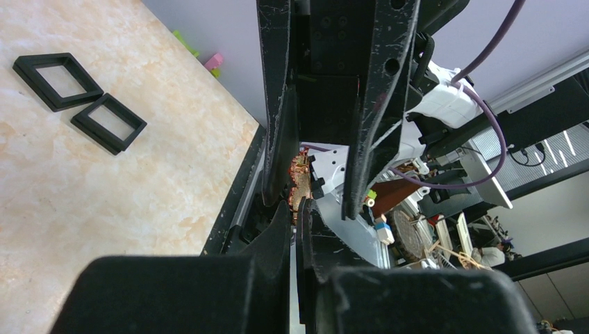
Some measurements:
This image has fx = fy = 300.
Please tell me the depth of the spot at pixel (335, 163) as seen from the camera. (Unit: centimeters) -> 53.1 centimeters
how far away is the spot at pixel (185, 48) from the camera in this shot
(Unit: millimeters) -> 682 millimeters
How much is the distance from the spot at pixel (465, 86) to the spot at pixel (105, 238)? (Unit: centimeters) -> 52.0 centimeters
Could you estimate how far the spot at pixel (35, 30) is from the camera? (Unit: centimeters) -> 41.5 centimeters
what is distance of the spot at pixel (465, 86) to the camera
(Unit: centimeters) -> 43.2 centimeters
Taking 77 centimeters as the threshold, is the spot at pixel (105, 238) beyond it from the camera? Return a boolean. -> False
